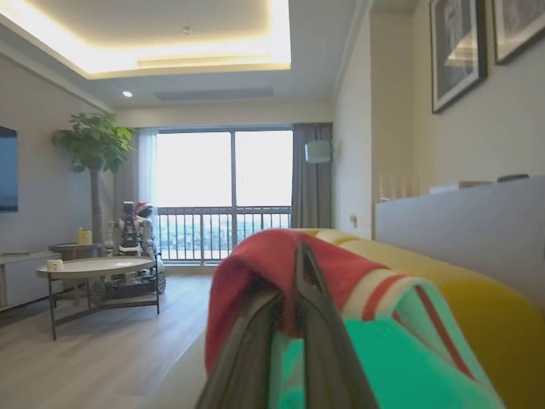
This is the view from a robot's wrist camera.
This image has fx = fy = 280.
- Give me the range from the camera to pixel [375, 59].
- Roughly 181.7 cm
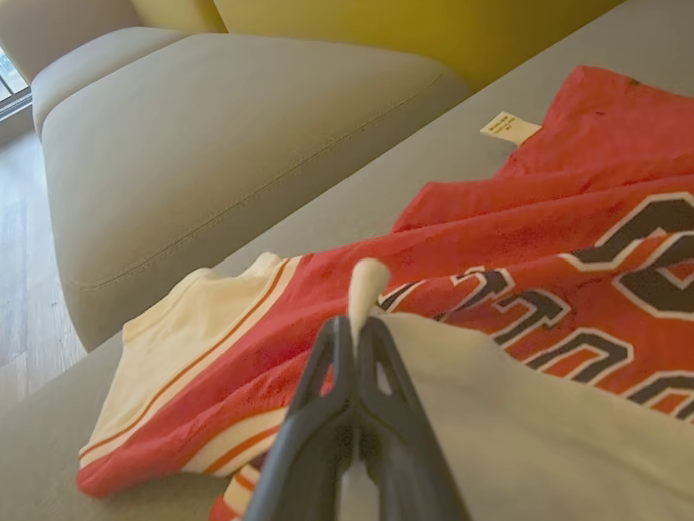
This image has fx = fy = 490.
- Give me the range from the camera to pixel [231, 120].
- Roughly 67.4 cm
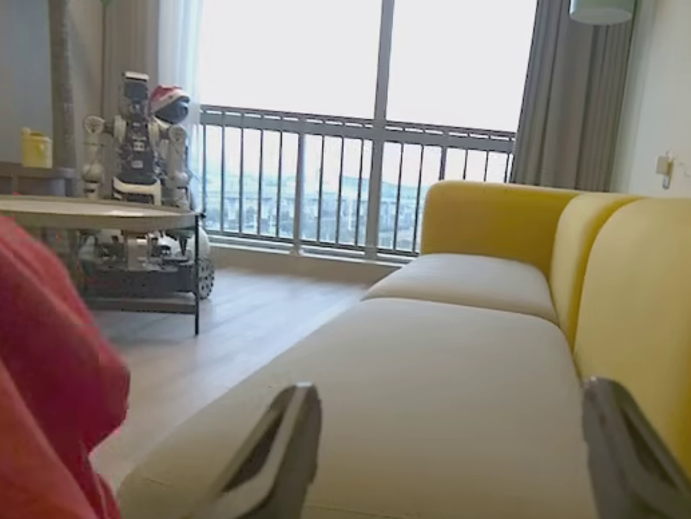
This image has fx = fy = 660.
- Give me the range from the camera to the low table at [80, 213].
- Roughly 227.9 cm
